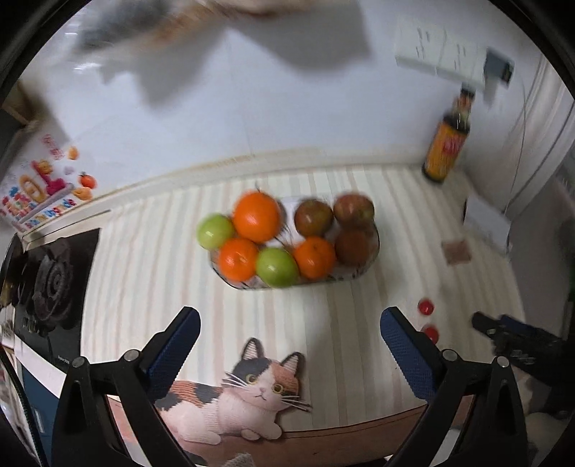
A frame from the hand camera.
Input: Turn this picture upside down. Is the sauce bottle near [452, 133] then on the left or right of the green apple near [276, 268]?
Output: Left.
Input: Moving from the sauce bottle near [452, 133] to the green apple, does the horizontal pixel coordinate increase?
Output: No.
